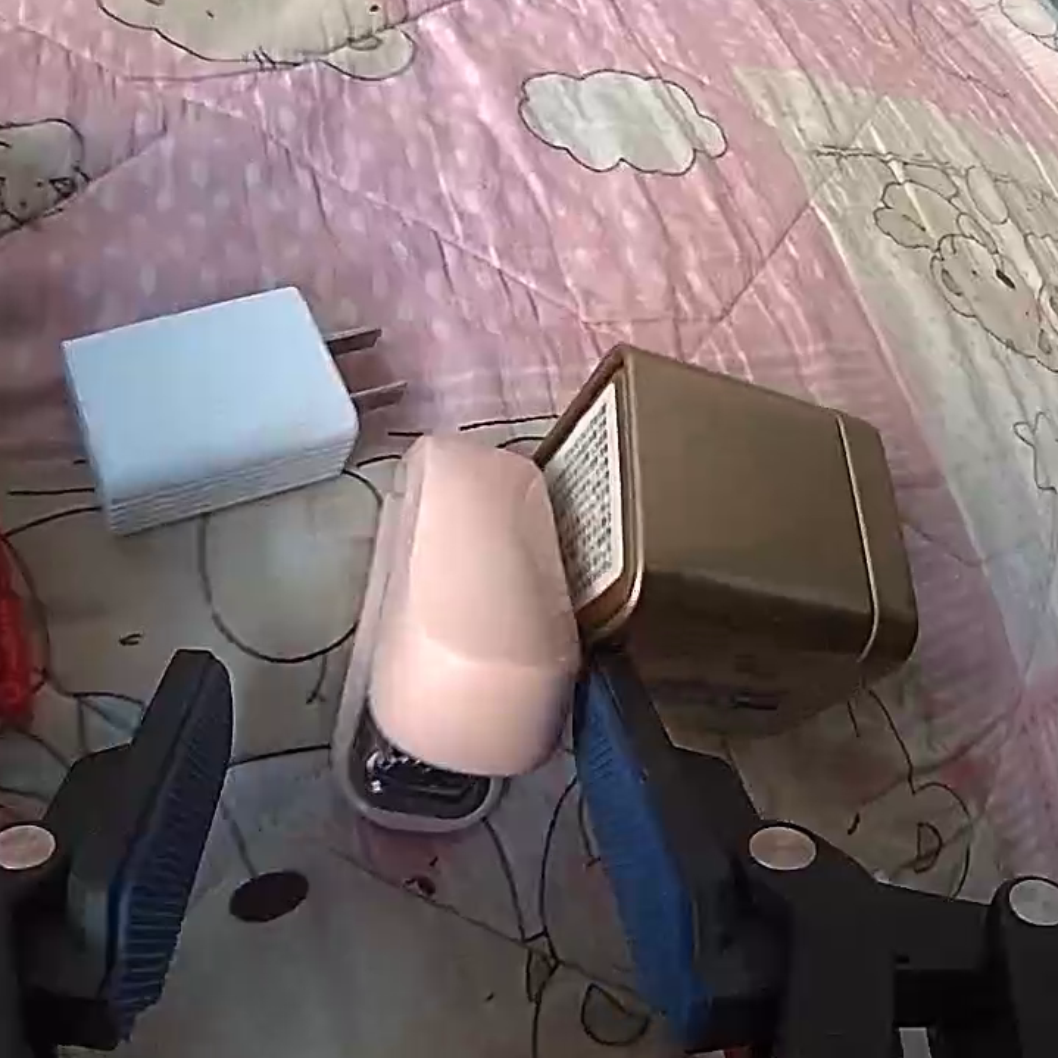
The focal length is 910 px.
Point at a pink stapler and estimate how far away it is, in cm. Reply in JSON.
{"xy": [468, 620], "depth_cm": 11.1}
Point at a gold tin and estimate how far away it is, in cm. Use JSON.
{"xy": [739, 540], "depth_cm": 11.8}
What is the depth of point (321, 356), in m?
0.15
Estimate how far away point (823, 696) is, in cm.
12.9
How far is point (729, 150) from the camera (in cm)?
24.5
